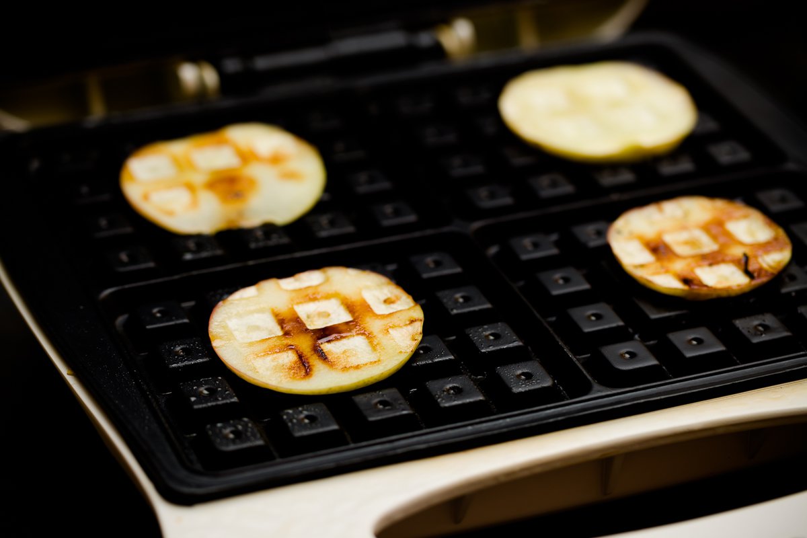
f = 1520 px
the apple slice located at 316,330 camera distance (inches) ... 18.4
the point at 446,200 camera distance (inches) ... 21.4
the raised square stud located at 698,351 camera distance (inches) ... 18.4
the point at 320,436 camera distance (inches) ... 17.1
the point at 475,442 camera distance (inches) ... 17.0
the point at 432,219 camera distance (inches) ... 21.0
